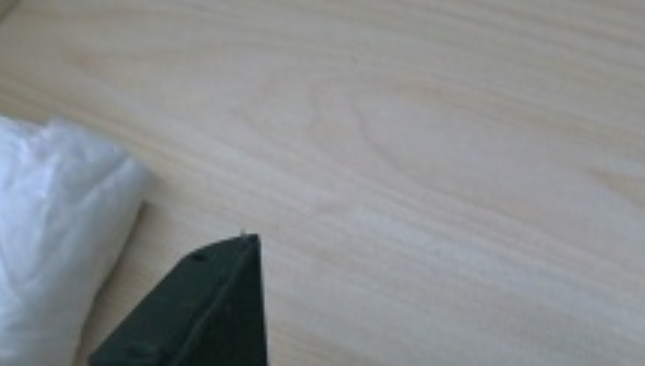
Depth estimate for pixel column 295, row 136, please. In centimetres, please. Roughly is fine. 19
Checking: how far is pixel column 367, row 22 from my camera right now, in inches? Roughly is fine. 8
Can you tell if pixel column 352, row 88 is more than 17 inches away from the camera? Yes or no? No.
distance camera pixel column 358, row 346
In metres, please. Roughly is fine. 0.15
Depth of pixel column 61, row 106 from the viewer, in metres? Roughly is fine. 0.20
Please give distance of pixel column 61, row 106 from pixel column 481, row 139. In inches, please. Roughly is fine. 5
